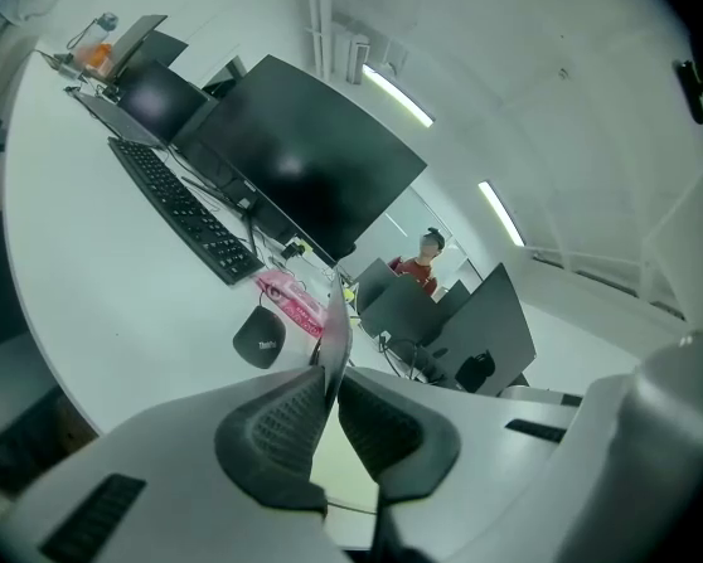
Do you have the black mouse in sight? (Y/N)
Y
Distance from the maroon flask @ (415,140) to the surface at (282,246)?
not in view
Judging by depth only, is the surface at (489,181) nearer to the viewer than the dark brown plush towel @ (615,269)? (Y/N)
not visible
